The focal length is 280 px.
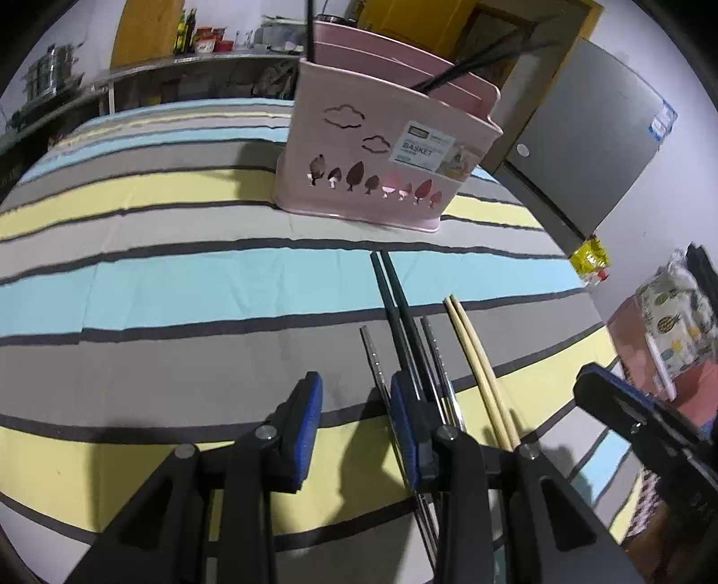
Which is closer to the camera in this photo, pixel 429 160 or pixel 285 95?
pixel 429 160

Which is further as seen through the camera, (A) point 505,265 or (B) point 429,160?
(A) point 505,265

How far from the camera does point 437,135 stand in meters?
0.15

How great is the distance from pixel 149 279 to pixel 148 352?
0.04m

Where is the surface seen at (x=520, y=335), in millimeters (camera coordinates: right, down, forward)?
(128, 21, 186)

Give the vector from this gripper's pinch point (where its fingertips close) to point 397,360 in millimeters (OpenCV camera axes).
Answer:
(23, -7, 14)

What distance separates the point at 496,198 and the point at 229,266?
34.5 centimetres

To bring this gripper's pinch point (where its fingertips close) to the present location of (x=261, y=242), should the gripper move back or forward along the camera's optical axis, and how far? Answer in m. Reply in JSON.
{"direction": "forward", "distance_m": 0.029}

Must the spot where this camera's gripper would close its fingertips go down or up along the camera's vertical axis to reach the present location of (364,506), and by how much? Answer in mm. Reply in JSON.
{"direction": "down", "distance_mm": 52}

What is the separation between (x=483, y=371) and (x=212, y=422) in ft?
0.49

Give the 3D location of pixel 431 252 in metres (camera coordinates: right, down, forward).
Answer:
(0.058, -0.043, 0.203)

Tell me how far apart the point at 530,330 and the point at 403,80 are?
0.712 ft

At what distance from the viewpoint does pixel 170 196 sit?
159 millimetres

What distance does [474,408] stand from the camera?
5.56 inches

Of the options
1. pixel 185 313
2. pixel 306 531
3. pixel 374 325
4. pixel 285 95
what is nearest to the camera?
pixel 306 531

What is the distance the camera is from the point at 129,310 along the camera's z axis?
0.11m

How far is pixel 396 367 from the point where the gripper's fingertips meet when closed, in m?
0.03

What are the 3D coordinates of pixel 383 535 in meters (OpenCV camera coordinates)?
(0.013, 0.101, 0.092)

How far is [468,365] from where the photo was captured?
0.512 ft

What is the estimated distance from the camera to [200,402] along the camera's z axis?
0.10 meters

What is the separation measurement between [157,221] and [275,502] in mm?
179

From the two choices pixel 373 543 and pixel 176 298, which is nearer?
pixel 373 543

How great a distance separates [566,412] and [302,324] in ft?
0.69

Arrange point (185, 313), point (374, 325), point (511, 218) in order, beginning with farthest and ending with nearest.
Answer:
point (511, 218) > point (374, 325) > point (185, 313)

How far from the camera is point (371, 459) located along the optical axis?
112 millimetres

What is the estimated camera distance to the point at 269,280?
146 mm

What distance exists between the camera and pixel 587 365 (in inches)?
4.07
